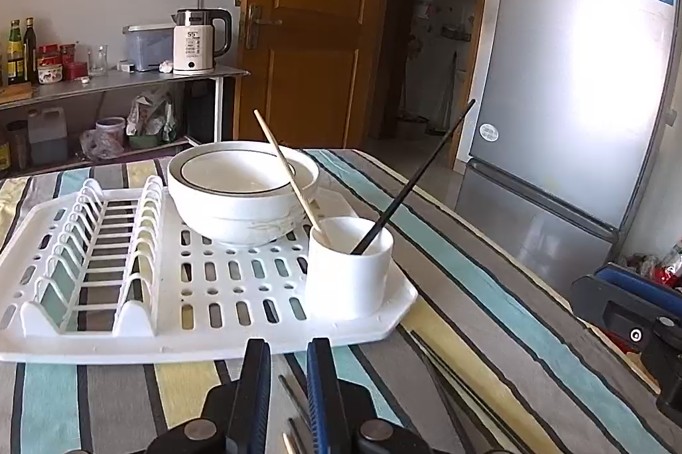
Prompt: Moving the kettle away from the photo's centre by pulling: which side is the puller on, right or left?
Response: left

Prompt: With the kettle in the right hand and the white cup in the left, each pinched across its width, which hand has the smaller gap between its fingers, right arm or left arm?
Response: left arm

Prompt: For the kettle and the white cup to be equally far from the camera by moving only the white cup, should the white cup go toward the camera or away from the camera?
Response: away from the camera

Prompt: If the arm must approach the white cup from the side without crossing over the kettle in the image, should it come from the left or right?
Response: right

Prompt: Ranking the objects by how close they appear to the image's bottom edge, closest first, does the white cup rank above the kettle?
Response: yes

